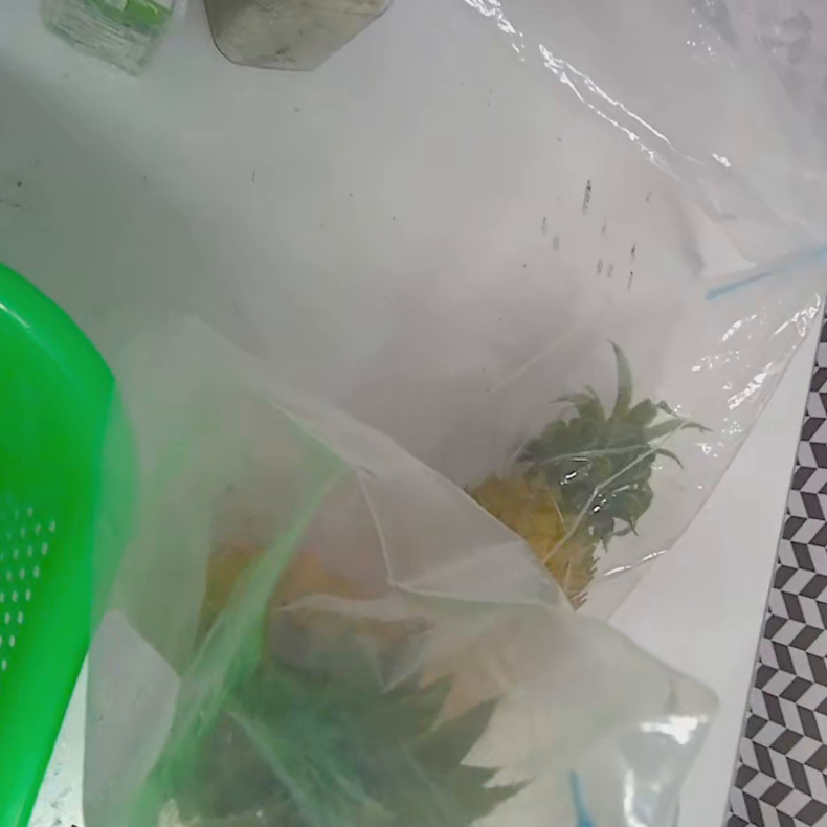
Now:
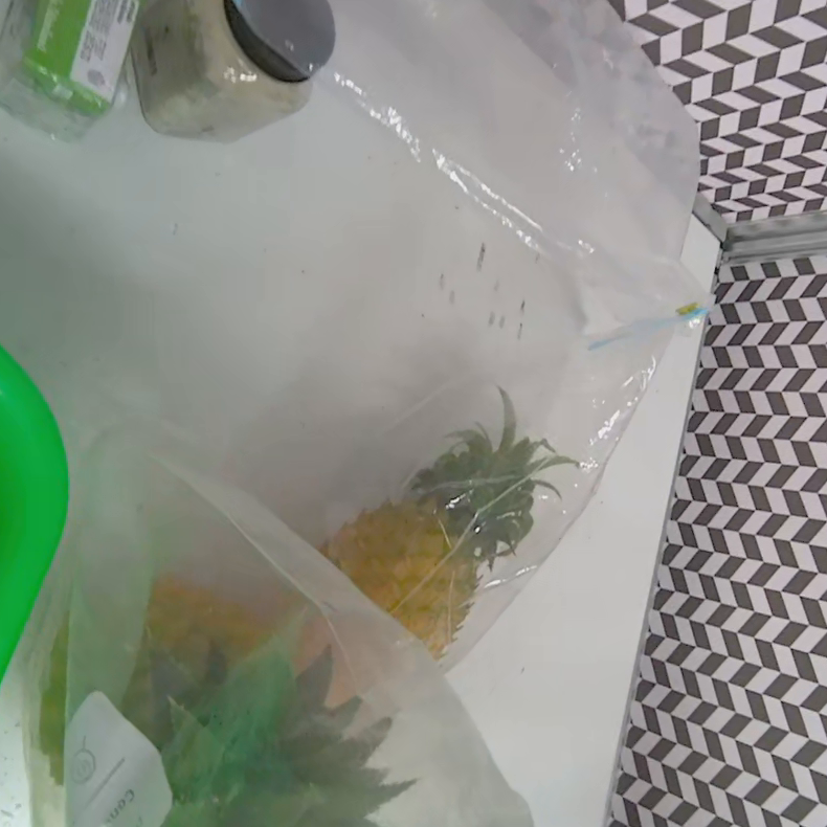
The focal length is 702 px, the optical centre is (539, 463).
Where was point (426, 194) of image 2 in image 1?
[523, 126]
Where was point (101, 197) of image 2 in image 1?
[171, 140]
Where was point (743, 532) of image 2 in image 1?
out of view
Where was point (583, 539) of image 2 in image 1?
[700, 513]
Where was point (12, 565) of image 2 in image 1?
[81, 556]
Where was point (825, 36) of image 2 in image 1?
out of view
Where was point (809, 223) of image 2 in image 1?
out of view
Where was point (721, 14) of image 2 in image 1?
out of view
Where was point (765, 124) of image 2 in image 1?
out of view
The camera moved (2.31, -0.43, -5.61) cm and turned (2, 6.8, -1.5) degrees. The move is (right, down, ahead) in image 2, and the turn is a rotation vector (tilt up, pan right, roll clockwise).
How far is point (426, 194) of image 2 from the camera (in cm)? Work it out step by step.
Same point in image 1: (523, 126)
Lens distortion: small, but non-square pixels can throw off triangulation
Estimated depth ≈ 50.3 cm
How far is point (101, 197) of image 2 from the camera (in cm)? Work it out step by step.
Same point in image 1: (171, 140)
Lens distortion: small, but non-square pixels can throw off triangulation
Estimated depth ≈ 35.4 cm
